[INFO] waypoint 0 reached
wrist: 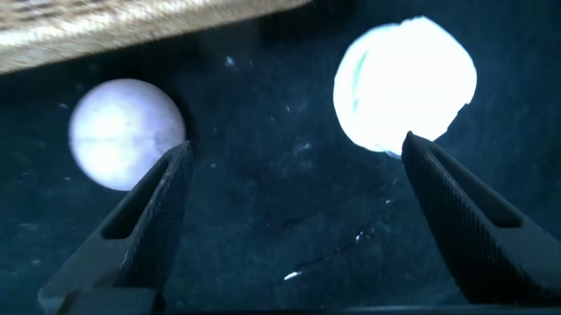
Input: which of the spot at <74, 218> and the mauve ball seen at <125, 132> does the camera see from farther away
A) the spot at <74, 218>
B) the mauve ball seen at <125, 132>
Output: A
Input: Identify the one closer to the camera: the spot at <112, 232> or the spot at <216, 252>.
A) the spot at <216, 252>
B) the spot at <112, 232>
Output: B
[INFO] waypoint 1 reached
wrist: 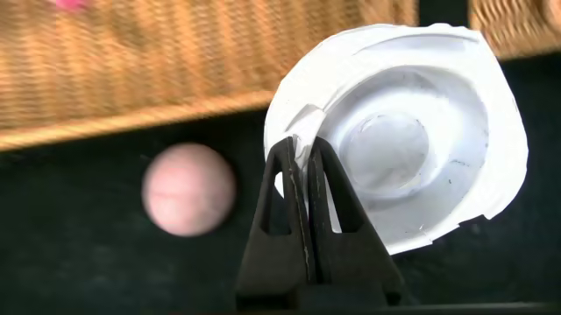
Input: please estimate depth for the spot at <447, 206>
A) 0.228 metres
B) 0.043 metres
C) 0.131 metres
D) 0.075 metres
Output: C
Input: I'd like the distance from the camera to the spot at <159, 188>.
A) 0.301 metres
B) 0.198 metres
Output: B
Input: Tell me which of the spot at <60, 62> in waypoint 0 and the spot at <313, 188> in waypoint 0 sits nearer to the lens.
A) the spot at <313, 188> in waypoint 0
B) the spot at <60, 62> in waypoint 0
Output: B
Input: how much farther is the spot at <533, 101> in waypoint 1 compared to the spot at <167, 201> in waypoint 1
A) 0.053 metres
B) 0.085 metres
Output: A
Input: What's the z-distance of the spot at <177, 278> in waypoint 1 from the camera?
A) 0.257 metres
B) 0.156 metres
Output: A
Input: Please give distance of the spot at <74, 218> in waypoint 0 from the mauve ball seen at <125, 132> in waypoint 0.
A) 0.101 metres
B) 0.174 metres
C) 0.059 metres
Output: A
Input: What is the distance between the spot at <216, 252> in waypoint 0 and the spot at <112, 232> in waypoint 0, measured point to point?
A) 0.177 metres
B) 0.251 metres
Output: A
